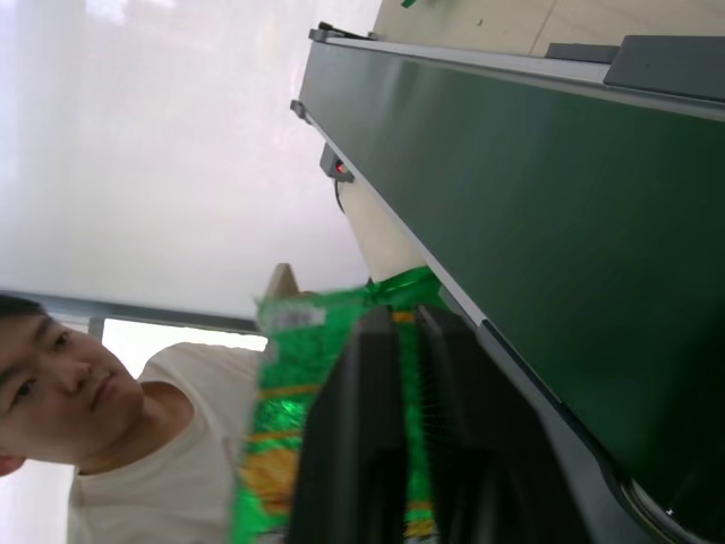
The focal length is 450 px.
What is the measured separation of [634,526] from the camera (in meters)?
0.094

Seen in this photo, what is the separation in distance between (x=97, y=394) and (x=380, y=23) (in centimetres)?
59.0

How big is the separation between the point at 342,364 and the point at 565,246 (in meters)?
0.085

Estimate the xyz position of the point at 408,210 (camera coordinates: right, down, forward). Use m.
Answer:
(0.025, -0.035, 0.229)

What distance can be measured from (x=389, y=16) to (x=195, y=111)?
1.388ft

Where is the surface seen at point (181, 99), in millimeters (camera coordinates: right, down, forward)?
(-320, -324, 792)

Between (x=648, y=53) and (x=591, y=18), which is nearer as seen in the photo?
(x=648, y=53)

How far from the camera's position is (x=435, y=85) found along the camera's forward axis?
8.79 inches

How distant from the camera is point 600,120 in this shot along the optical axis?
0.124 m

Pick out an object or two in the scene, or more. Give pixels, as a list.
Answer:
- person (103, 453)

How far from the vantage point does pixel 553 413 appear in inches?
4.64

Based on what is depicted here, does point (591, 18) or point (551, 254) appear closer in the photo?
point (551, 254)

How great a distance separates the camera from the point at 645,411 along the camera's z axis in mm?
99

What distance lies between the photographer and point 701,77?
0.328 ft

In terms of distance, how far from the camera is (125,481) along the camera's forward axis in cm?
55.7

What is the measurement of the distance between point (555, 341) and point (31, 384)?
0.559 metres

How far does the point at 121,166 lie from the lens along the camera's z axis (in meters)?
0.831
